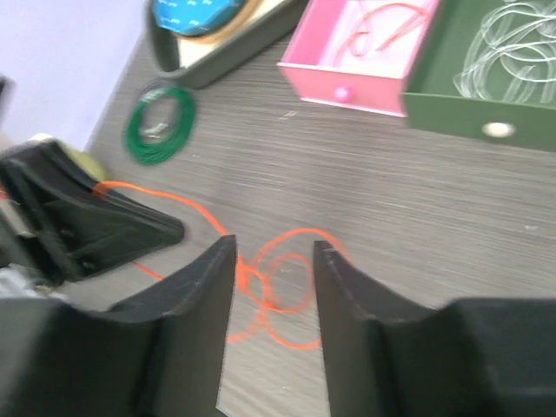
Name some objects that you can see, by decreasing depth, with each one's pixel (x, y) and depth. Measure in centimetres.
1. green wire coil: [144, 153]; 56.6 cm
2. dark green tray: [254, 38]; 49.2 cm
3. pink box: [334, 56]; 45.9 cm
4. white string: [520, 36]; 35.7 cm
5. dark green tray: [432, 101]; 32.3 cm
6. green box: [440, 96]; 31.0 cm

